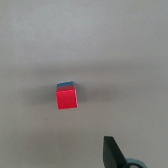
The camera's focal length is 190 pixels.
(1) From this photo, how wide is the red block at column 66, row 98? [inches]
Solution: 1.9
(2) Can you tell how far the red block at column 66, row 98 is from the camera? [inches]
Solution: 18.8
